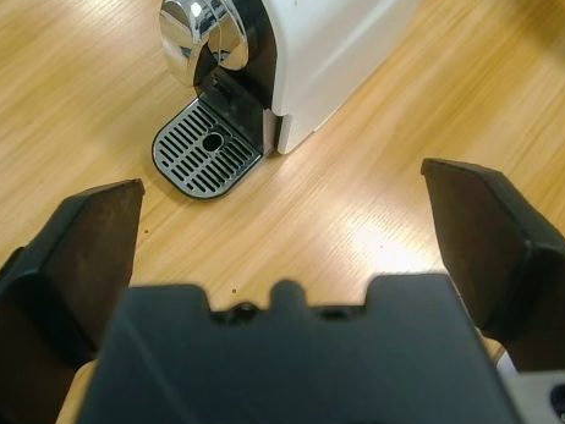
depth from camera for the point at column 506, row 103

40.1 centimetres.

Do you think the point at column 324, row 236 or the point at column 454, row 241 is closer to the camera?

The point at column 454, row 241.

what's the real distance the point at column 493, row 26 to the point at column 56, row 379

52.0 centimetres.

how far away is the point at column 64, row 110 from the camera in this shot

35.0 centimetres.

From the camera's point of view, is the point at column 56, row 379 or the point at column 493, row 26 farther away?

The point at column 493, row 26.

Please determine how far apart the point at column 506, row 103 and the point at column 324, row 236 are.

25.7 centimetres.

